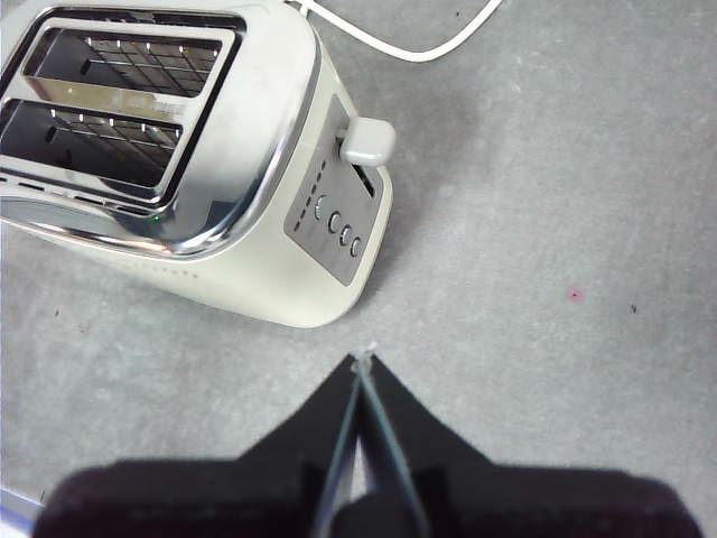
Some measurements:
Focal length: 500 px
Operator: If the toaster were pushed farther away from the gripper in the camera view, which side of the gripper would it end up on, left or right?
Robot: Left
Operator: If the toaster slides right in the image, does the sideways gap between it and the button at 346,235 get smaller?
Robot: Yes
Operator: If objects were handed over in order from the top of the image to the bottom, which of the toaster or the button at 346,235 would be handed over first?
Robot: The toaster
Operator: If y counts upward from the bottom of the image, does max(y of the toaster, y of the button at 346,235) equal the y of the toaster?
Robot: Yes
